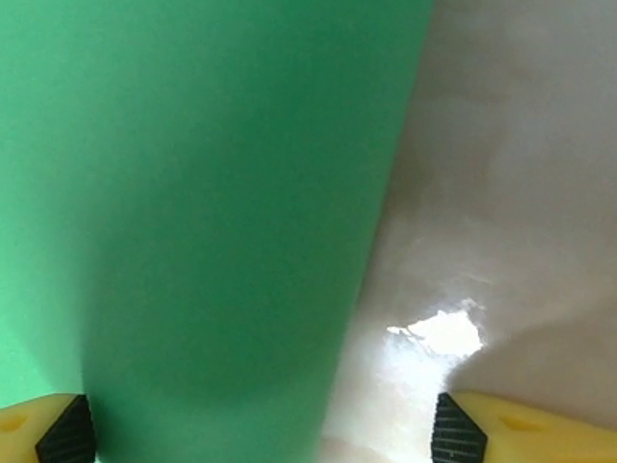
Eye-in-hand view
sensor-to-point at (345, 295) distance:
9.6cm.
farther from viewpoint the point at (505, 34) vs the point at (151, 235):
The point at (151, 235).
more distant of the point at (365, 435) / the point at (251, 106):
The point at (365, 435).
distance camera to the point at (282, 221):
9.0cm.
